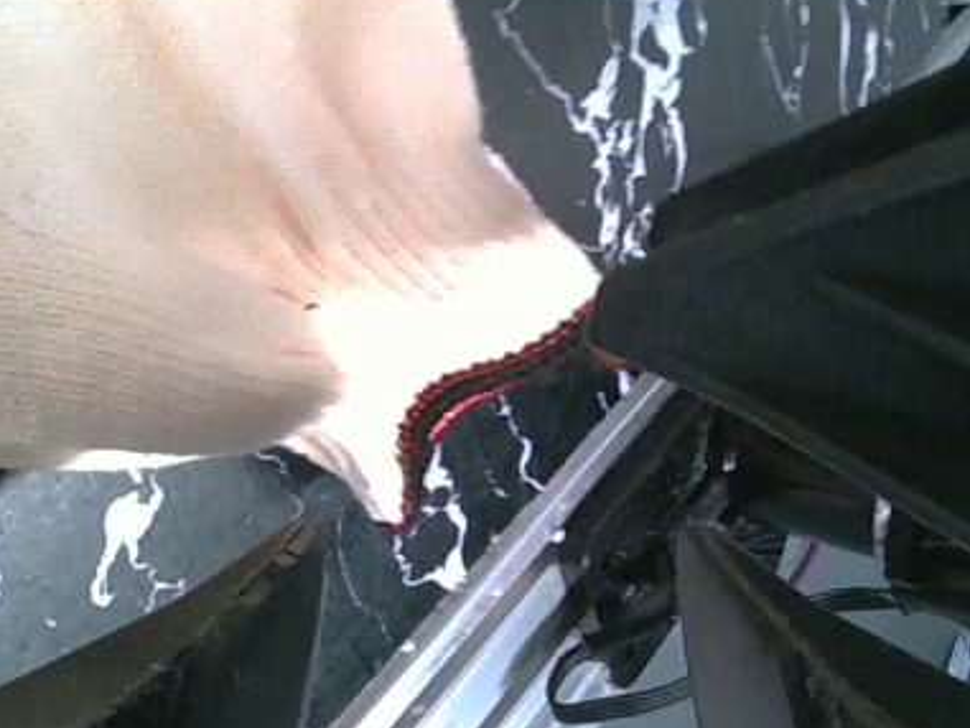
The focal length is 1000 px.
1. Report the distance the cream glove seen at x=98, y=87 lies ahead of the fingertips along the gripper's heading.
Ignoring sideways offset, the cream glove seen at x=98, y=87 is ahead of the fingertips along the gripper's axis by 1.7 in.
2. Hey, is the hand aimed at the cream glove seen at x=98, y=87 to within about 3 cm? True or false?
False.
